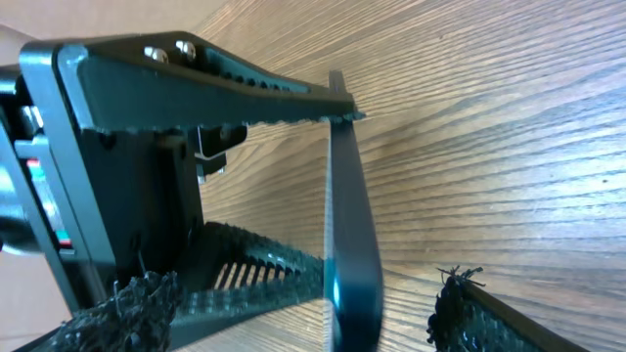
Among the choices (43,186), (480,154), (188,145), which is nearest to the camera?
(43,186)

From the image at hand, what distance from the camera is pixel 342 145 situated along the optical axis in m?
0.092

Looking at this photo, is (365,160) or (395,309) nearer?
(395,309)

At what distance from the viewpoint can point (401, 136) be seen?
10.00 inches

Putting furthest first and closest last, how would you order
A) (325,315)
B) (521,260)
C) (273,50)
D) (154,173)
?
(273,50)
(325,315)
(521,260)
(154,173)

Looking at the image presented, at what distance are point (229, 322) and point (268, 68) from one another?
329mm

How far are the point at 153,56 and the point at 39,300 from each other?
0.852m

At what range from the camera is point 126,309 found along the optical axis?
69 mm

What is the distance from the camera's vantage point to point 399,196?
0.246 metres

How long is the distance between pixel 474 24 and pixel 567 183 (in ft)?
0.421

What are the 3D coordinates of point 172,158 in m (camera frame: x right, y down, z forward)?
(-0.060, -0.007, 0.138)

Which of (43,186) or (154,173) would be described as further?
(154,173)

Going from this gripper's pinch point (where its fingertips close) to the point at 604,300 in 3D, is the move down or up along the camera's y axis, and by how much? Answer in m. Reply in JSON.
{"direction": "down", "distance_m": 0.029}

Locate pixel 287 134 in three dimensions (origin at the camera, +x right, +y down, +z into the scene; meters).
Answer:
(-0.025, -0.044, 0.348)

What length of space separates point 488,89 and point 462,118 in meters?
0.025

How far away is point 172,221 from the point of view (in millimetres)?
149

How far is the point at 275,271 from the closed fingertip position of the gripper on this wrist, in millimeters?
63

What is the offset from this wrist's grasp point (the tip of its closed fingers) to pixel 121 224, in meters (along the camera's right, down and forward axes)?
(-0.062, -0.018, 0.009)

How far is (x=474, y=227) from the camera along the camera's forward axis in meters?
0.207

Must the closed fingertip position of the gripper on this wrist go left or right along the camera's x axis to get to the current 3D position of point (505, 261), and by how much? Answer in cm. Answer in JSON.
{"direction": "right", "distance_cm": 11.9}

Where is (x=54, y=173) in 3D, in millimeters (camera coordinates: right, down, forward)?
(-73, 0, 90)

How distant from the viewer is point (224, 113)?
0.303 feet

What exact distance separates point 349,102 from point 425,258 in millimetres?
160

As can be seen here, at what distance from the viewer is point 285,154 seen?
1.125 ft

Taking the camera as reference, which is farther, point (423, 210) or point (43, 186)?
point (423, 210)

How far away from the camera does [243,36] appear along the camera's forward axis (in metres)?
0.451

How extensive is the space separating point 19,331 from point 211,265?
0.813m
